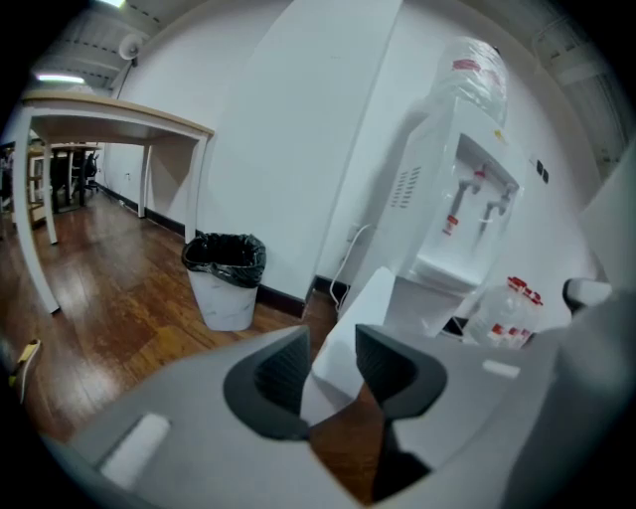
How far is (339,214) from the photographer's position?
66.5cm

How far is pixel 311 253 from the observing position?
491 millimetres

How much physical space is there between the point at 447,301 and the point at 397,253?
0.630 ft

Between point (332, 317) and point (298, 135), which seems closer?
point (298, 135)

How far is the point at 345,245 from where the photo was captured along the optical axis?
70.5 cm

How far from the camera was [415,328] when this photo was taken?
33.5 cm

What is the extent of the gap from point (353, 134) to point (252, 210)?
0.394 metres

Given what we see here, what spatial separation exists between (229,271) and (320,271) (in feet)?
1.652

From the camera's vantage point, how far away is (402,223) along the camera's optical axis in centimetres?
32.6

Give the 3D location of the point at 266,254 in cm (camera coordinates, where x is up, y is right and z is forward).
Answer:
(-0.9, -19.6, 51.3)

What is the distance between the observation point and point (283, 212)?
460mm

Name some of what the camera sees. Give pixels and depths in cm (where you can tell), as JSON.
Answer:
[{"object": "black-lined trash bin", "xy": [228, 278], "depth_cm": 31.0}, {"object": "inverted water bottle", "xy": [473, 75]}, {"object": "desk", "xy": [109, 114]}]

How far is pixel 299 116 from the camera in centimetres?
36.0

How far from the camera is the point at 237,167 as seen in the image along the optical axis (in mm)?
429

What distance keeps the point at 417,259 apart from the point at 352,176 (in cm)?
48.2

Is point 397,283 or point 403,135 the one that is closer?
point 397,283

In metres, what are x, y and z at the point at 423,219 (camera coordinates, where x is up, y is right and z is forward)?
(0.062, 0.195, 0.251)

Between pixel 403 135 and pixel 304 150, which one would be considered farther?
pixel 403 135
